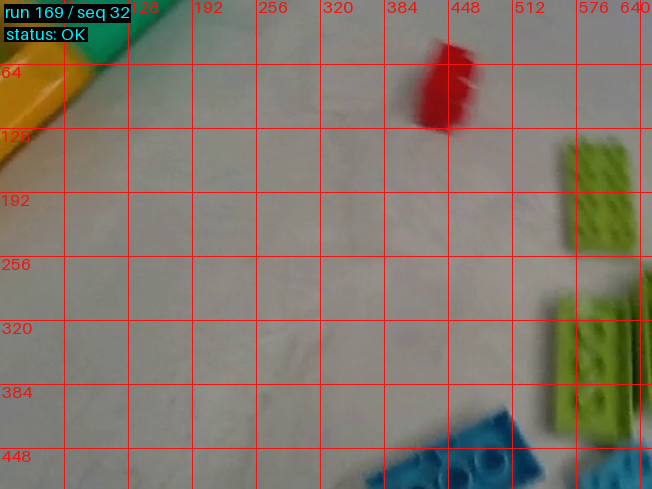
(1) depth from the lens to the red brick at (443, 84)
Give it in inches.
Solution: Close to 12.5 inches.
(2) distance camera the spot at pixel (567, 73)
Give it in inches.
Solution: The spot at pixel (567, 73) sits about 14.0 inches away.
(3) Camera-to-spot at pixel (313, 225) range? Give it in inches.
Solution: 12.5 inches or so.
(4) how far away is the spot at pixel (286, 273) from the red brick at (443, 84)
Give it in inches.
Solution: They're about 4.8 inches apart.
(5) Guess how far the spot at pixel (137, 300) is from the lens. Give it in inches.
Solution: I'd say 12.0 inches.
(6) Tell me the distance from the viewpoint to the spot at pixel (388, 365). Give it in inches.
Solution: 11.0 inches or so.
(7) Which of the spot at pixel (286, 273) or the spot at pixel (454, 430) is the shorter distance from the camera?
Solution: The spot at pixel (454, 430) is closest.
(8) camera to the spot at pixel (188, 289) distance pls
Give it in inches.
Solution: I'd say 12.0 inches.
